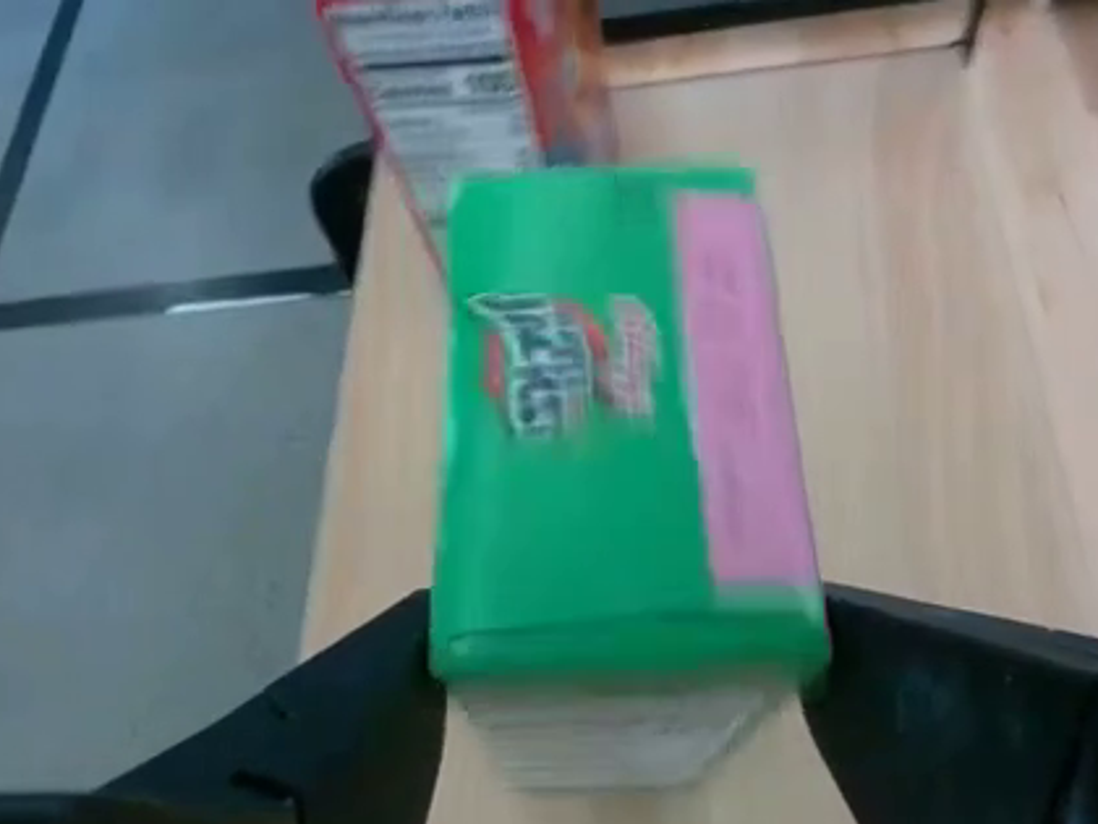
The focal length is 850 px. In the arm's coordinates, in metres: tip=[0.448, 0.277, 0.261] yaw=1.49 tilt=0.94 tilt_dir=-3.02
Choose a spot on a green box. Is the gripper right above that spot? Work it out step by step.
Green box: at (607, 417)
Where the gripper would land: (617, 630)
Gap right in the picture ≈ 0.005 m
Gap up in the picture ≈ 0.018 m
Picture right, in the arm's axes = (cos(yaw), sin(yaw)) = (cos(1.49), sin(1.49)) = (0.081, 0.997)
Picture up, in the arm's axes = (-sin(yaw), cos(yaw)) = (-0.997, 0.081)
Move = gap right × picture right + gap up × picture up = 0.005 × (0.081, 0.997) + 0.018 × (-0.997, 0.081) = (-0.018, 0.006) m
Goal = tip + move = (0.448, 0.277) + (-0.018, 0.006) = (0.430, 0.283) m
Distance to move = √((-0.018)² + 0.006²) = 0.019 m
Lined up (within 0.02 m)? 0.019 < 0.02, so yes
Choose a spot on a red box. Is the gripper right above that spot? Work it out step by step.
Red box: at (466, 77)
Where the gripper would land: (617, 630)
Gap right in the picture ≈ -0.024 m
Gap up in the picture ≈ 0.126 m
Picture right, in the arm's axes = (cos(yaw), sin(yaw)) = (cos(1.49), sin(1.49)) = (0.081, 0.997)
Picture up, in the arm's axes = (-sin(yaw), cos(yaw)) = (-0.997, 0.081)
Move = gap right × picture right + gap up × picture up = -0.024 × (0.081, 0.997) + 0.126 × (-0.997, 0.081) = (-0.128, -0.014) m
Goal = tip + move = (0.448, 0.277) + (-0.128, -0.014) = (0.320, 0.263) m
Distance to move = √((-0.128)² + (-0.014)²) = 0.129 m
Lined up (within 0.02 m)? 0.129 ≥ 0.02, so no
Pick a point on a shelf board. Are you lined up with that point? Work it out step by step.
Shelf board: at (950, 312)
Where the gripper would land: (617, 630)
Gap right in the picture ≈ 0.081 m
Gap up in the picture ≈ 0.123 m
Picture right, in the arm's axes = (cos(yaw), sin(yaw)) = (cos(1.49), sin(1.49)) = (0.081, 0.997)
Picture up, in the arm's axes = (-sin(yaw), cos(yaw)) = (-0.997, 0.081)
Move = gap right × picture right + gap up × picture up = 0.081 × (0.081, 0.997) + 0.123 × (-0.997, 0.081) = (-0.116, 0.091) m
Goal = tip + move = (0.448, 0.277) + (-0.116, 0.091) = (0.332, 0.368) m
Distance to move = √((-0.116)² + 0.091²) = 0.147 m
Lined up (within 0.02 m)? 0.147 ≥ 0.02, so no
